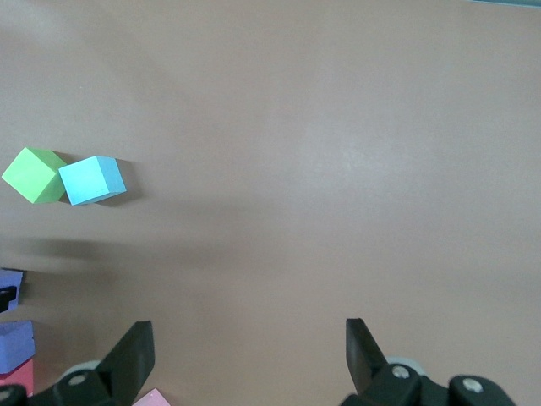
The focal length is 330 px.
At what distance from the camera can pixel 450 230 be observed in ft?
1.796

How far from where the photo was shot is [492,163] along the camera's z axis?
538mm

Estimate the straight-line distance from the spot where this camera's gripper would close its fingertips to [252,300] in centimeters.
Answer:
41.0

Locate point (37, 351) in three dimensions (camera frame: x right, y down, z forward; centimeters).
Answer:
(-41.1, 25.8, 56.7)

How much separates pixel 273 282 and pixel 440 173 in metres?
0.334

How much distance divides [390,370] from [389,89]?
1.673 feet

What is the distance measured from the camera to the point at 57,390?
9.7 centimetres

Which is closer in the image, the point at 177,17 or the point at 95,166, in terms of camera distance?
the point at 95,166

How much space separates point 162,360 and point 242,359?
0.456 feet

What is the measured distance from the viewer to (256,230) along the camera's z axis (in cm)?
54.9

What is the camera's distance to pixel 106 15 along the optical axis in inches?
20.44

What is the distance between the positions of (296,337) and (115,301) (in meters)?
0.318

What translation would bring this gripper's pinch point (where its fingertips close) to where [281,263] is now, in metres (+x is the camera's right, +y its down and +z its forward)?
(0.025, 0.040, 0.390)

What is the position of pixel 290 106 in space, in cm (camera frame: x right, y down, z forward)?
(2.9, -16.0, 53.2)

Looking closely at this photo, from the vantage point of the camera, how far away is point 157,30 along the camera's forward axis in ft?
1.710

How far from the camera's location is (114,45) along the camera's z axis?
52.3 centimetres

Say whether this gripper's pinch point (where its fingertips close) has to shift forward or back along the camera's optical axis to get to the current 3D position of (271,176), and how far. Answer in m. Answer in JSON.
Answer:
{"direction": "forward", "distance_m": 0.378}

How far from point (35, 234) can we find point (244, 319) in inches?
15.04

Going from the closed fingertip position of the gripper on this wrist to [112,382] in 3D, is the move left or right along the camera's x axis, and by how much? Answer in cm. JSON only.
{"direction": "left", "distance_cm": 4.4}

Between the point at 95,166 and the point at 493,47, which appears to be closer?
the point at 95,166

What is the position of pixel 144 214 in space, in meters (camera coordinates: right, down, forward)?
(-0.215, 0.017, 0.546)

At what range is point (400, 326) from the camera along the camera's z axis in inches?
22.12

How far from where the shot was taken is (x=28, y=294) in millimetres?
558

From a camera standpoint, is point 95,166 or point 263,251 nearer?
point 95,166

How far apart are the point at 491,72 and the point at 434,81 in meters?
0.093
